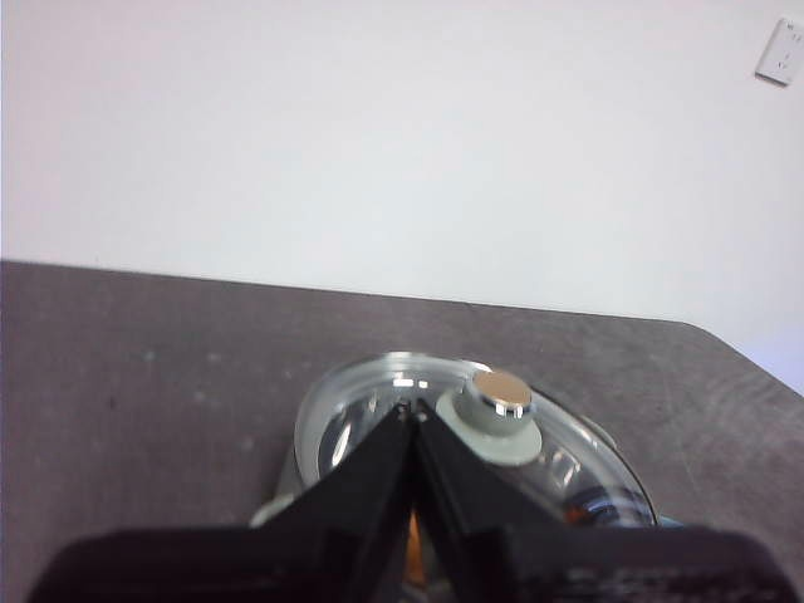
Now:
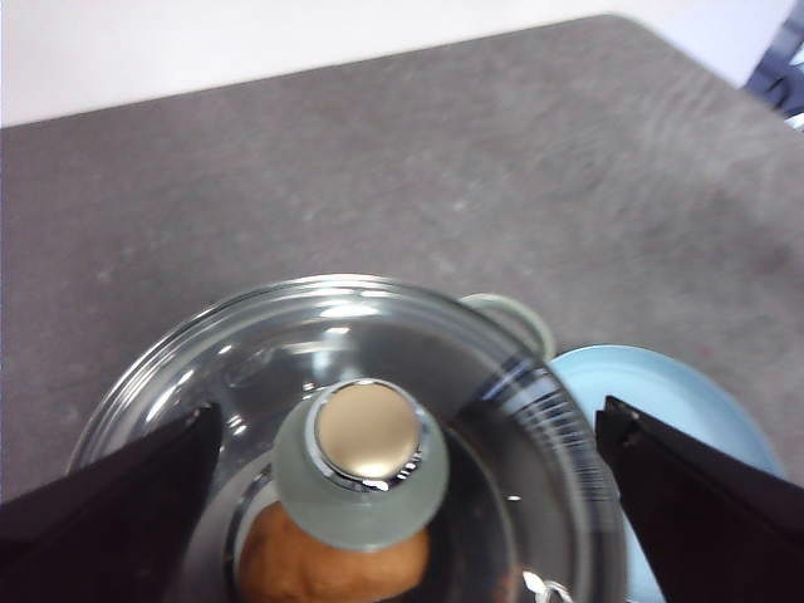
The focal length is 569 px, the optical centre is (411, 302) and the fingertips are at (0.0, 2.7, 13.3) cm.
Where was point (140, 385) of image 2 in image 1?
[336, 388]
